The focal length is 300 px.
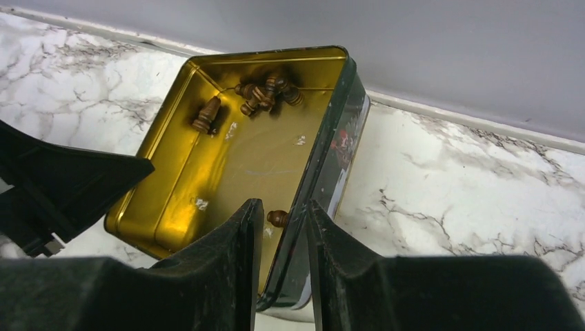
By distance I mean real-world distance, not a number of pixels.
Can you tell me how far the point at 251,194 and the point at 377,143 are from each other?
122mm

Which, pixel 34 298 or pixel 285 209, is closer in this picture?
pixel 34 298

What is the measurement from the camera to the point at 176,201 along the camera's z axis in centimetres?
27.3

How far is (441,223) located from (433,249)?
0.073 ft

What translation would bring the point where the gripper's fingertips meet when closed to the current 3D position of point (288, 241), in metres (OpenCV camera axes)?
(0.002, 0.022, 0.017)

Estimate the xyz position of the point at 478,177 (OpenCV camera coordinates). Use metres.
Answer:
(0.152, 0.008, 0.246)

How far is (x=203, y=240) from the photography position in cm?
9.3

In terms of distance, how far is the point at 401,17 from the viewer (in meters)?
0.203

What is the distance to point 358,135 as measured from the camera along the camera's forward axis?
21.9 centimetres

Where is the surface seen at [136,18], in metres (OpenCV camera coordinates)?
(-0.187, -0.176, 0.352)

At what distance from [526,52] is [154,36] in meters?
0.382

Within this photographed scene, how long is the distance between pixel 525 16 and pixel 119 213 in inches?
12.11

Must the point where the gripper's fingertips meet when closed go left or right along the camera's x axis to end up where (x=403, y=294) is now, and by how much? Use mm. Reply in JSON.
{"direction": "right", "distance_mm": 17}

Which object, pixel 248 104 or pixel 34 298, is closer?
pixel 34 298

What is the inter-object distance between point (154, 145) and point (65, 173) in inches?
2.90

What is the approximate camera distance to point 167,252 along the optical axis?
25.0 centimetres

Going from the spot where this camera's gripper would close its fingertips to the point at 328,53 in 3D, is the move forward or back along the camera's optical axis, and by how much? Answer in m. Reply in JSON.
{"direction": "forward", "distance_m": 0.062}

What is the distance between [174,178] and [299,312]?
0.530 feet

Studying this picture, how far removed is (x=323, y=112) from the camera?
0.242 metres

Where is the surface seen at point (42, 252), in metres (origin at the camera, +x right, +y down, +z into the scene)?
(-0.153, 0.052, 0.180)

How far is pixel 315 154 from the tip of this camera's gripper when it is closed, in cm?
4.5

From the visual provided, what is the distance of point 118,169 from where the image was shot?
0.228 meters

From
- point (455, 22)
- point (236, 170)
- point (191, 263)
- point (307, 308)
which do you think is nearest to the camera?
point (191, 263)

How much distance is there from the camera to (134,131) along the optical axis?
0.336 m

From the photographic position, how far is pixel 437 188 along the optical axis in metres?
0.250

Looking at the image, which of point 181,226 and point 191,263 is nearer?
point 191,263

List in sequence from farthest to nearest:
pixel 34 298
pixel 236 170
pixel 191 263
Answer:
pixel 236 170 > pixel 191 263 > pixel 34 298
